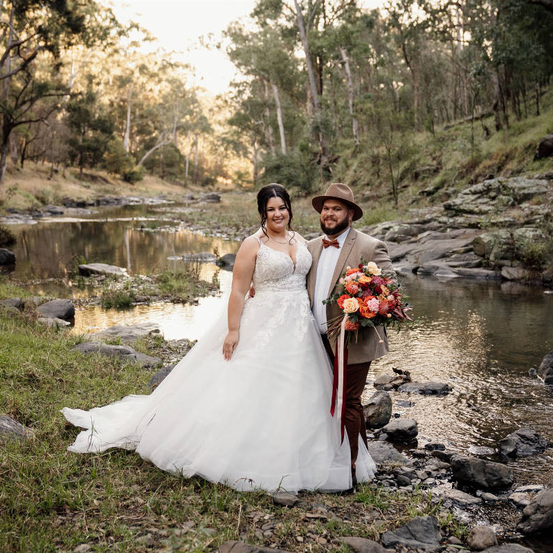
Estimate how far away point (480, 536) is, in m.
3.643
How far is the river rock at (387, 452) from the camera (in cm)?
518.0
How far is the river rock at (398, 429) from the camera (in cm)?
567.6
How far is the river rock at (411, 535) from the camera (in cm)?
368.0
